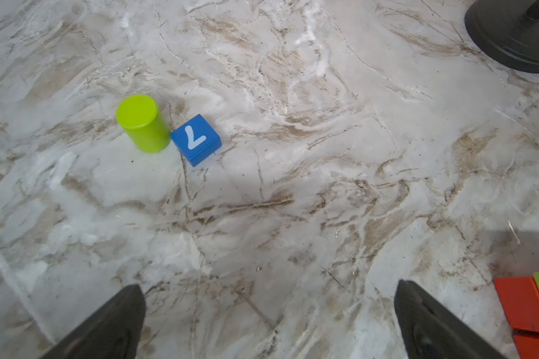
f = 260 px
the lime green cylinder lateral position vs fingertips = 9.3cm left
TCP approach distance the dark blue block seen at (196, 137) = 13.1cm
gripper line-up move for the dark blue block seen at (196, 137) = 5.9cm left; 0.6cm up
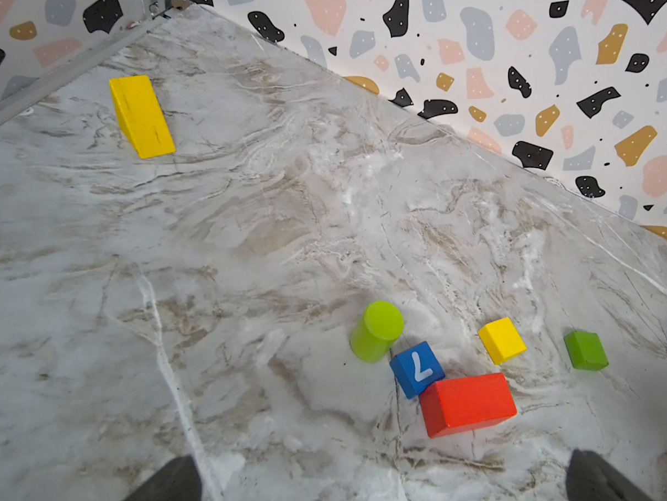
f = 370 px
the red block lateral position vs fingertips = 6.2cm right
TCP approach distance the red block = 13.2cm
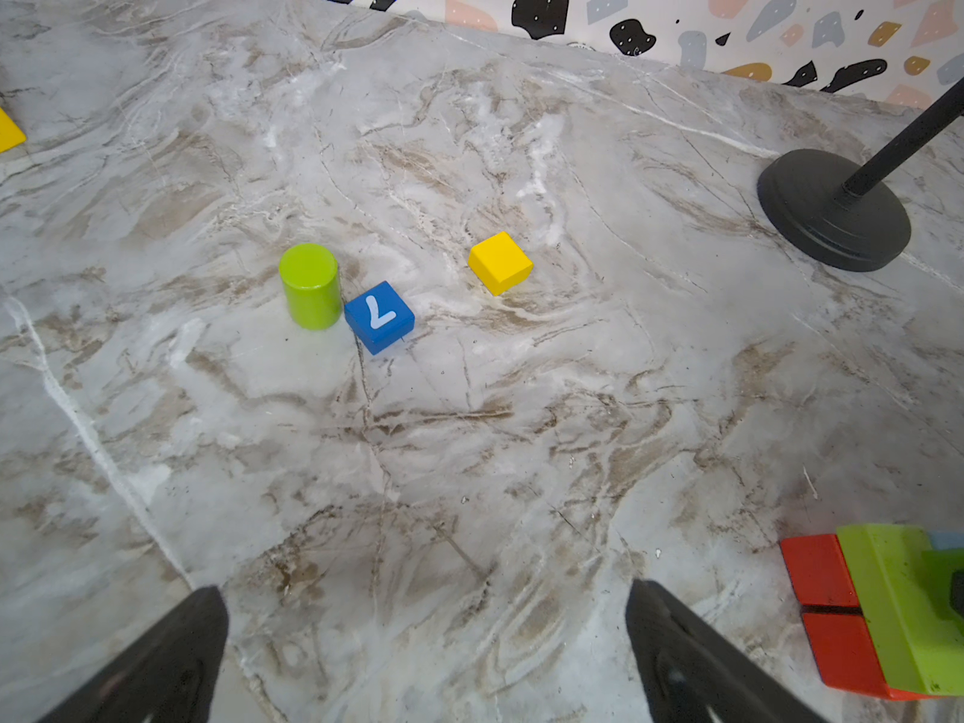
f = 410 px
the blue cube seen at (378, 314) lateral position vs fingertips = 2.7cm left
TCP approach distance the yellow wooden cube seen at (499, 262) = 20.1cm
